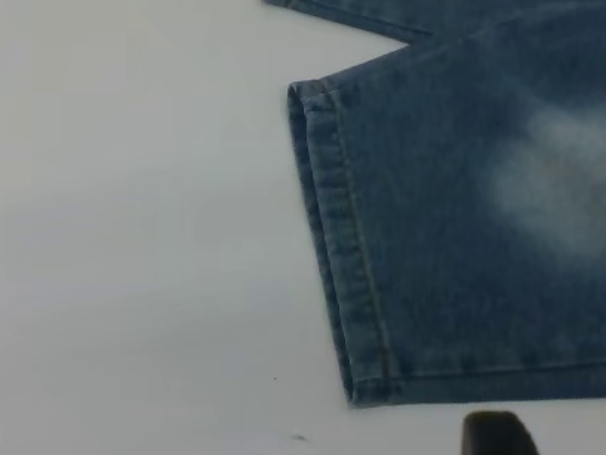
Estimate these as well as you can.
Q1. Is the spot at pixel (x=101, y=402) less than 0.6 m from the camera?
[A] No
[B] Yes
A1. B

Q2. Depth of the spot at pixel (x=437, y=30) from the viewer?
[A] 0.22 m
[B] 0.50 m
[C] 0.14 m
[D] 0.33 m
A2. B

Q3. Tell me the distance between the camera and the spot at pixel (x=36, y=125).
[A] 0.50 m
[B] 0.82 m
A3. A

Q4. How far into the scene is the spot at pixel (x=135, y=406), counting from the camera?
[A] 0.88 m
[B] 0.42 m
[C] 0.20 m
A4. B

Q5. Find the distance between the spot at pixel (x=101, y=402) and the spot at pixel (x=36, y=125).
[A] 0.16 m
[B] 0.07 m
A5. A

